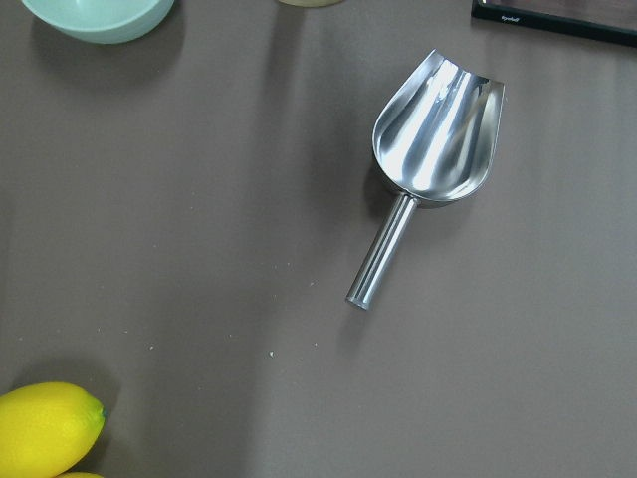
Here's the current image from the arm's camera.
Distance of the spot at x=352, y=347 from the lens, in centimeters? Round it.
38 cm
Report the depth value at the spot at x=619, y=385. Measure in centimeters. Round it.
38 cm
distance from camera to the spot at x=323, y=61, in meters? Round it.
0.41 m
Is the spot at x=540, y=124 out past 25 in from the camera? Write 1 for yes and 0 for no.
0
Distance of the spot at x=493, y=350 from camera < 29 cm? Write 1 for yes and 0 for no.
0
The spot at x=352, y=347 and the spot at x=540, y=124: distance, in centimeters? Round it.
26 cm
